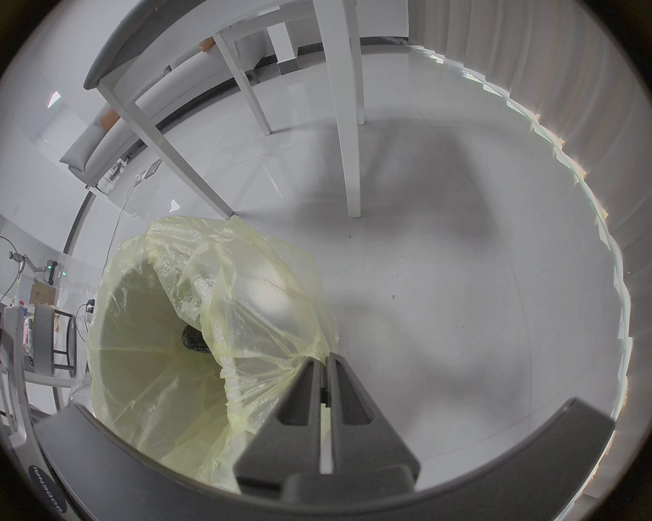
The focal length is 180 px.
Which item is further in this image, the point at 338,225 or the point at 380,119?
the point at 380,119

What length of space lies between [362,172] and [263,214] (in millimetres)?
262

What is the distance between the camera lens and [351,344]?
28.7 cm

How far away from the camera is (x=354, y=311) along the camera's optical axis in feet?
1.002

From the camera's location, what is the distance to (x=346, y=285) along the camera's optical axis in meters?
0.324

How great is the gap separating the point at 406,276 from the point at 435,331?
0.109m

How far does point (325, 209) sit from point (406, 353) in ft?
1.066

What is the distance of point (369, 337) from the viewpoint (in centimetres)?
28.5

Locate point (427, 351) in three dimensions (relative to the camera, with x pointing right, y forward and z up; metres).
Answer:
(0.170, 0.258, -0.151)

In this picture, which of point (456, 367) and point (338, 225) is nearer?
point (456, 367)

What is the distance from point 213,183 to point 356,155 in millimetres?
524

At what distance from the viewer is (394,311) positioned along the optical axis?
0.963 ft

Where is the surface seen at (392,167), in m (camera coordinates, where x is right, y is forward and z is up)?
(0.164, 0.406, 0.231)

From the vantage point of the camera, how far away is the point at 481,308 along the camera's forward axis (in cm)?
26.2

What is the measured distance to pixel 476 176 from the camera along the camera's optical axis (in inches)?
14.16

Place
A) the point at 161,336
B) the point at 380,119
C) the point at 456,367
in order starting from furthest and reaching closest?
the point at 380,119 → the point at 456,367 → the point at 161,336

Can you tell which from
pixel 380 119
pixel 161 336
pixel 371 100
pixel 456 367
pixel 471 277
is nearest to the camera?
pixel 161 336

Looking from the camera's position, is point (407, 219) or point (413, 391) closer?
point (413, 391)

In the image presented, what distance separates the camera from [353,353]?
0.280m

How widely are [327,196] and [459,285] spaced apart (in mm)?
329

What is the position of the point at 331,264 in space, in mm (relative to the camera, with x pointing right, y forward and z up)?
(10, 345, -7)

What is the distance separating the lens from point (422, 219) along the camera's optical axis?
13.53 inches

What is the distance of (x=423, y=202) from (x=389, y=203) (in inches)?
3.03
